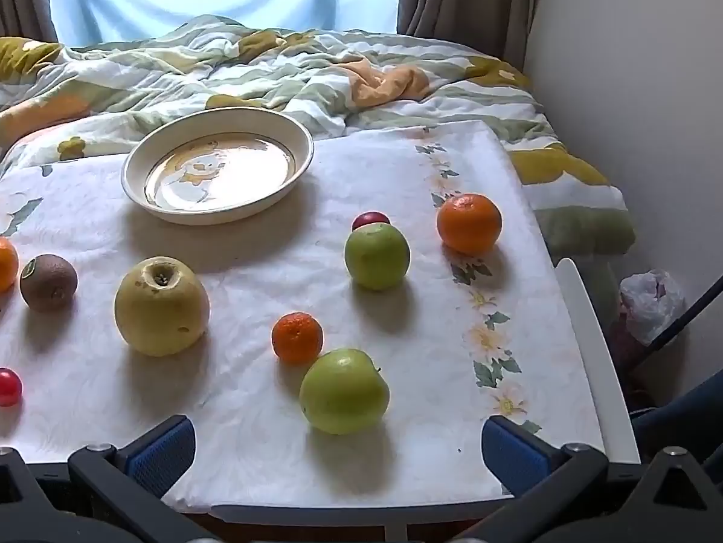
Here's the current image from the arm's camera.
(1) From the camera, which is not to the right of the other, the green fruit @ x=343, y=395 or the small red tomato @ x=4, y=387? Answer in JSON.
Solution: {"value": "the small red tomato"}
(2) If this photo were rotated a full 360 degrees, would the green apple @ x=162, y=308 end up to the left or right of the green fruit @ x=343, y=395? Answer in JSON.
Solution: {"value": "left"}
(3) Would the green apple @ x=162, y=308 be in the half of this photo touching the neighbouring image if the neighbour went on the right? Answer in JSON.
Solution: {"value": "no"}
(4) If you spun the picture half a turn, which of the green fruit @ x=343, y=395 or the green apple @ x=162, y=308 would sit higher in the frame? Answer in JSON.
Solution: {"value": "the green fruit"}
